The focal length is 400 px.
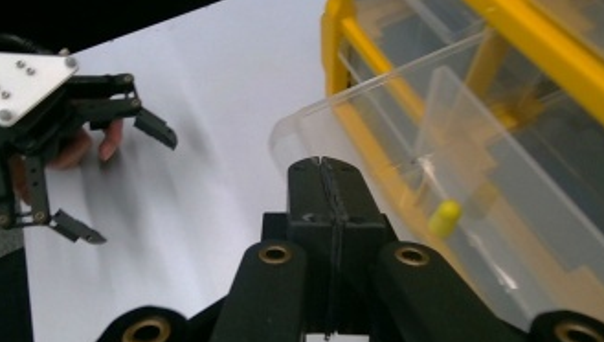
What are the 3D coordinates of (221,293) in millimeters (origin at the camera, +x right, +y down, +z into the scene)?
(-65, 98, 321)

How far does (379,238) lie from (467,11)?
143 millimetres

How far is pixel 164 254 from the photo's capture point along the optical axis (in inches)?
13.38

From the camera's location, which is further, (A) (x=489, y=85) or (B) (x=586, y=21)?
(A) (x=489, y=85)

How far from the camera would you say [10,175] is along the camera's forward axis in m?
0.270

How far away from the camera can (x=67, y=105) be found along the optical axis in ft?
0.956

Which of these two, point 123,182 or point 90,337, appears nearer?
point 90,337

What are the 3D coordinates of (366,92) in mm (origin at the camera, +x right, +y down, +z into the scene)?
(25, -30, 156)

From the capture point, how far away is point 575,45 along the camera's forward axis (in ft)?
0.467

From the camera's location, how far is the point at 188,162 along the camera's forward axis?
1.264ft

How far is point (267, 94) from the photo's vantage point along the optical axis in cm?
42.3

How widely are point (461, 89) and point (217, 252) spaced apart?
9.64 inches

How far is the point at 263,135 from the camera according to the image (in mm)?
397

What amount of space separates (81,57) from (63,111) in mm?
219

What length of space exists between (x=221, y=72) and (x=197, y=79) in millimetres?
28

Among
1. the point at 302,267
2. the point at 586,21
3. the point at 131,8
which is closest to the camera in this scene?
the point at 302,267

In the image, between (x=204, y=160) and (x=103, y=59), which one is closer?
(x=204, y=160)

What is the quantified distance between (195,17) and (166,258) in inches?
12.23

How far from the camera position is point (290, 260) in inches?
2.73

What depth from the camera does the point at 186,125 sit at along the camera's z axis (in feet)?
1.338

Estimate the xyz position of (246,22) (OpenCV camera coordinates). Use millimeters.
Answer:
(-68, -181, 481)

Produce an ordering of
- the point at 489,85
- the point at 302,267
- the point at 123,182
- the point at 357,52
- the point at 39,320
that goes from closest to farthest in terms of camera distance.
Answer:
the point at 302,267 < the point at 489,85 < the point at 357,52 < the point at 39,320 < the point at 123,182

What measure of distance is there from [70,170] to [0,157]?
12.4cm
